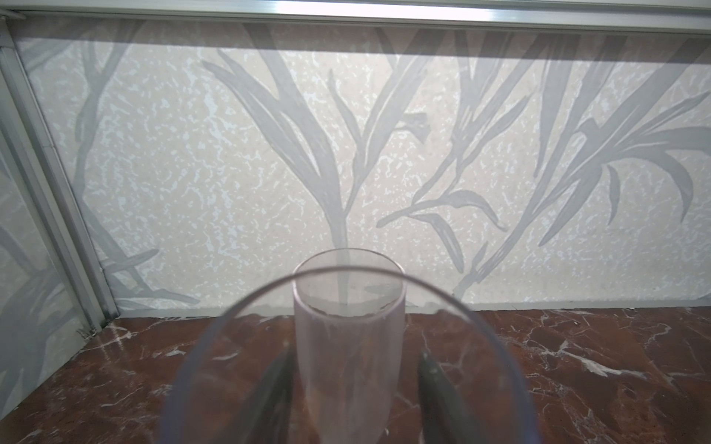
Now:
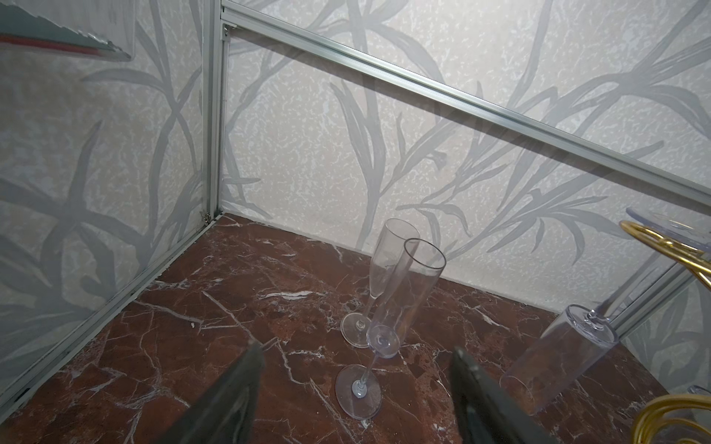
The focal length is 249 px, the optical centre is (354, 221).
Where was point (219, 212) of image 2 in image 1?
[110, 320]
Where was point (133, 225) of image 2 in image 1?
out of view
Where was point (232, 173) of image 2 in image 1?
[113, 255]
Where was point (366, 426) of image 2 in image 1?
out of view
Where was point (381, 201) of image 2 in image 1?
[350, 221]
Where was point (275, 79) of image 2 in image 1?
[115, 86]
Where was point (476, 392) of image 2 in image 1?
on the gripper
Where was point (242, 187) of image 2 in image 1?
[137, 271]
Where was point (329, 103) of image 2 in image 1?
[213, 96]
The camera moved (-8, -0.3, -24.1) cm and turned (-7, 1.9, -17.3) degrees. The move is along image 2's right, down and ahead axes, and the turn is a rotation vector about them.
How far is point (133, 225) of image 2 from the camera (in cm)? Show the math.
In image 1: out of view, so can't triangulate
Depth ≈ 42.7 cm
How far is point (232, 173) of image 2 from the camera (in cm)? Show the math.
In image 1: (113, 255)
Lens distortion: small
Corrected for the turn = (113, 255) rotated by (7, -1.9, 17.3) degrees = (100, 148)
Disparity in x = 100 - 232 = -132 px
Pixels from centre = 100 - 354 = -254 px
Depth = (focal length * move right - pixels from centre * move ahead) / disparity = (249 * (-8) - (-254) * (-24.1)) / (-132) = (-1992 - 6121.4) / (-132) = -8113.4 / (-132) = 61.5 cm
